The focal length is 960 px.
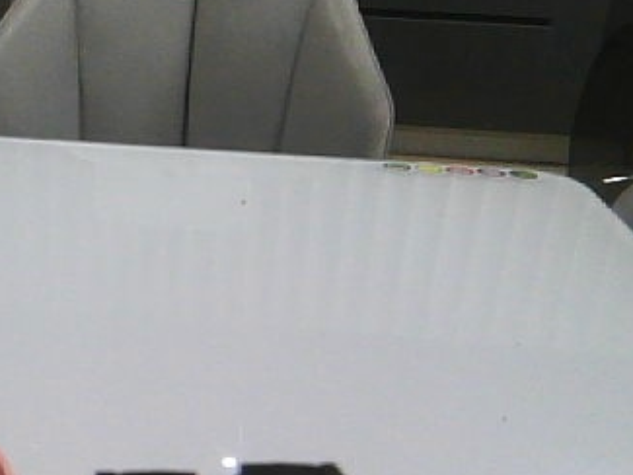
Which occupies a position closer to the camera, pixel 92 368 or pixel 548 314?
pixel 92 368

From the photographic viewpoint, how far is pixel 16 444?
43.5 centimetres

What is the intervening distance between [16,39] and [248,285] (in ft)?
1.937

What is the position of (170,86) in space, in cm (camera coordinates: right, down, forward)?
(-17.8, -18.5, 117.0)

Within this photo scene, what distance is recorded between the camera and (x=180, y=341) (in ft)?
1.794

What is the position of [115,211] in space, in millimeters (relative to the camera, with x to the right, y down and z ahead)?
(-154, -21, 726)

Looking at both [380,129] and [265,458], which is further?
[380,129]

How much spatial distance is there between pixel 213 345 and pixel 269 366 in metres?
0.038

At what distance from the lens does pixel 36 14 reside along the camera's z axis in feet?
3.573

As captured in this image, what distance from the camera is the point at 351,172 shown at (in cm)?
87.2

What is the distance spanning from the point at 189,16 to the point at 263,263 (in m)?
0.592

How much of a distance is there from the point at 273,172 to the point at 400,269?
0.210 meters

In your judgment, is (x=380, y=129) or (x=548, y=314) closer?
(x=548, y=314)

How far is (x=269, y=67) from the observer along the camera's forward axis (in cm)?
114.4

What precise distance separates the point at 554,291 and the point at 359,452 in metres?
0.260

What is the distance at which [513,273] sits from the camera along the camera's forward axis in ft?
2.290

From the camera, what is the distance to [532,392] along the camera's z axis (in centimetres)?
54.4

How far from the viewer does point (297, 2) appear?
44.75 inches

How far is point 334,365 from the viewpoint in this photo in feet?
1.786

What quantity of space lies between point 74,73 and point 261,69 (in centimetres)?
22.3

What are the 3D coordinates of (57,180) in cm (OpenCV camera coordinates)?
(-21.4, -4.8, 77.7)

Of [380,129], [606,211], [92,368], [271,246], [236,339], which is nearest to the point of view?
[92,368]

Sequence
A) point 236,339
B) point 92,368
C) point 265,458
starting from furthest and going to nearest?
point 236,339
point 92,368
point 265,458
